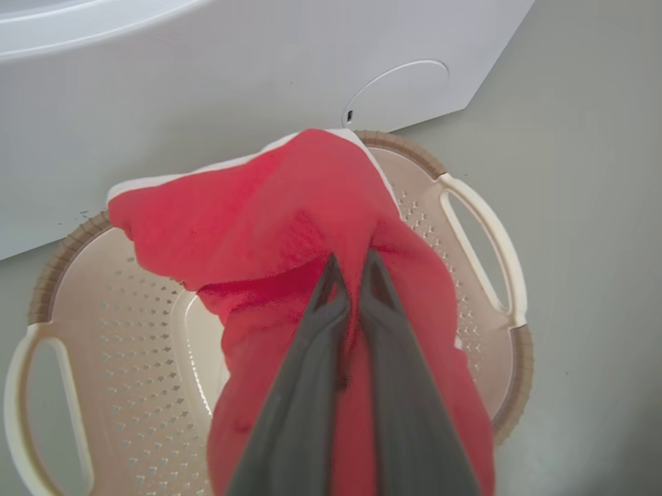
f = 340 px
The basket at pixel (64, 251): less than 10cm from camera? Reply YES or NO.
NO.
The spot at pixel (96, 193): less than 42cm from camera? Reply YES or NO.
YES.
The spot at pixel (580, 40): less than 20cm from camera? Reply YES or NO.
NO.
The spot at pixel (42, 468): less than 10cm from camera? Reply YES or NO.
NO.
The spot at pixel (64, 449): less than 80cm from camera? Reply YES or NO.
YES.
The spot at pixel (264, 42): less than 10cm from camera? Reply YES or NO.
NO.
